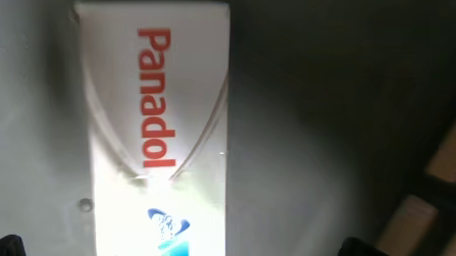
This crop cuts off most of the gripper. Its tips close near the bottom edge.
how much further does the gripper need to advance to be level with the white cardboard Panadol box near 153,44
I'd say 1.5 inches.
